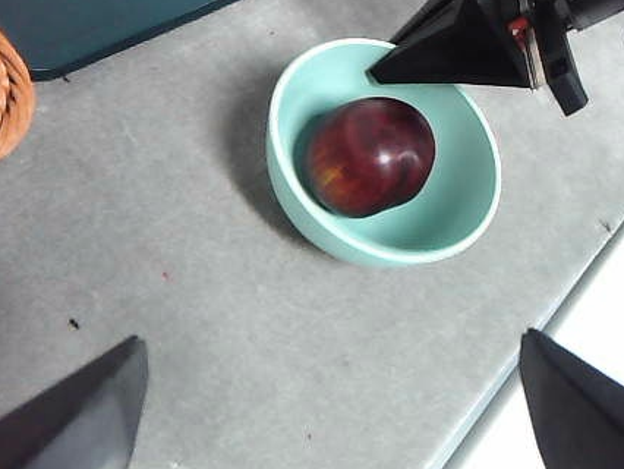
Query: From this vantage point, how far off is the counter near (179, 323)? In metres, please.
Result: ~0.30 metres.
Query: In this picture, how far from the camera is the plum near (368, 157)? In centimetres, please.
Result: ~31 centimetres.
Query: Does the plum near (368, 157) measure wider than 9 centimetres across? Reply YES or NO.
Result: NO.
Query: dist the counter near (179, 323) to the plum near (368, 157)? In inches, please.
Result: ~4 inches.
